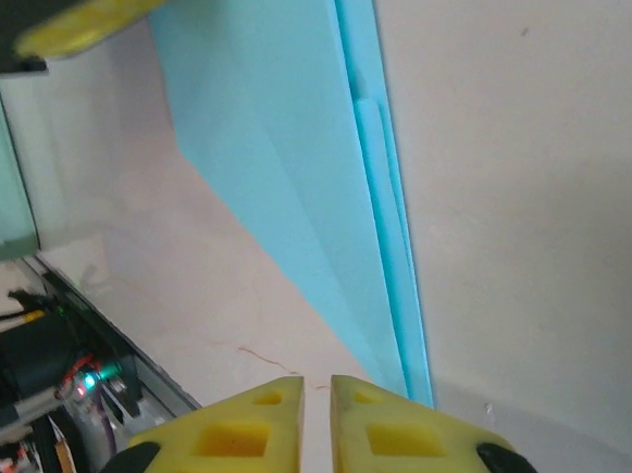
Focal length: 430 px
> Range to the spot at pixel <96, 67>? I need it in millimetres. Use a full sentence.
The spot at pixel <96, 67> sits 201 millimeters from the camera.
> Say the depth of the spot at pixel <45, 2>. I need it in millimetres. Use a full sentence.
Seen from the camera, the spot at pixel <45, 2> lies at a depth of 95 millimeters.
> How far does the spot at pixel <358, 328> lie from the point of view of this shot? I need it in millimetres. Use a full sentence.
The distance between the lens and the spot at pixel <358, 328> is 125 millimeters.
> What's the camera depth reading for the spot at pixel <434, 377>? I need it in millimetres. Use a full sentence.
The spot at pixel <434, 377> has a depth from the camera of 110 millimeters.
